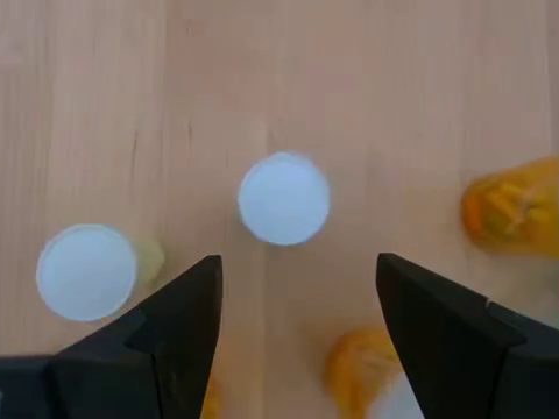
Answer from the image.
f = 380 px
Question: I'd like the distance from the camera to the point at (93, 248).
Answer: Looks like 103 millimeters.

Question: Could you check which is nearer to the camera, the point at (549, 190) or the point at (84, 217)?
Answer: The point at (549, 190), by the look of it.

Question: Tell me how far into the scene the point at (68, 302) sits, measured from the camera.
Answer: About 100 millimeters from the camera.

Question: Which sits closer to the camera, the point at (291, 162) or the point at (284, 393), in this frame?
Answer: The point at (291, 162), by the look of it.

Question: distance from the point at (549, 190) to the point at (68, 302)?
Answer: Roughly 155 millimeters.

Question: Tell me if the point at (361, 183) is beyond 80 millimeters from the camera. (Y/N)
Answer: Y

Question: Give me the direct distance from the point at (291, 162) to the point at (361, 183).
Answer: approx 74 millimeters

